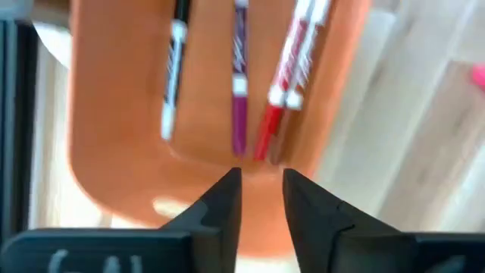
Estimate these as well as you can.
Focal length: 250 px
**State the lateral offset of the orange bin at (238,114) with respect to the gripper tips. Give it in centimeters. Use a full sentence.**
To line the gripper up with the orange bin at (238,114), it needs to move 1.5 cm left.

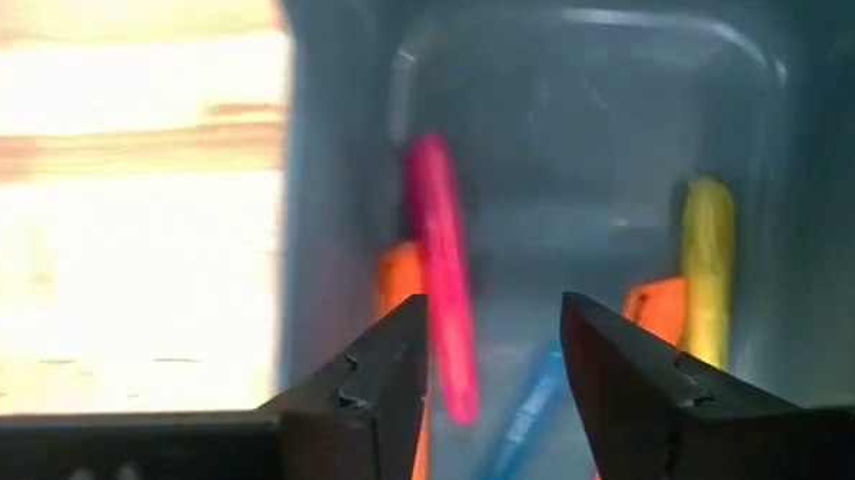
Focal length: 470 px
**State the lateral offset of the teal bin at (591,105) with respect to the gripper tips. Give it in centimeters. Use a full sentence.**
To line the gripper up with the teal bin at (591,105), it needs to move 3.0 cm right.

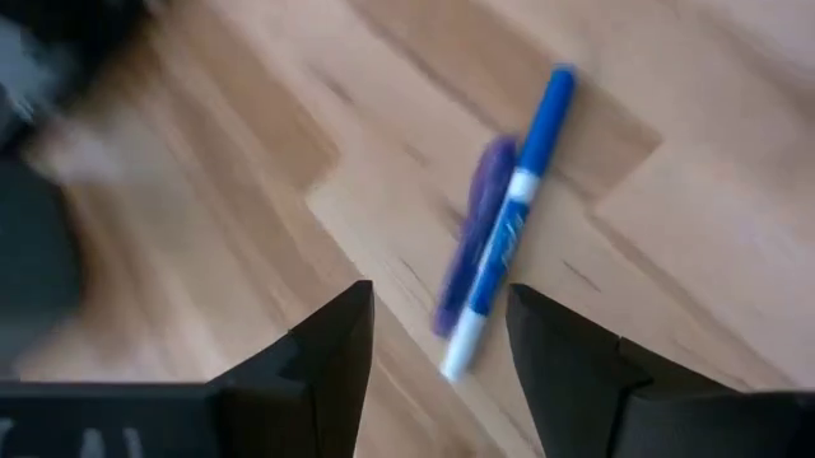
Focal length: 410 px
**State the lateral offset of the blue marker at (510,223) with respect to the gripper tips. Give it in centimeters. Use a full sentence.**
To line the gripper up with the blue marker at (510,223), it needs to move 3.1 cm right.

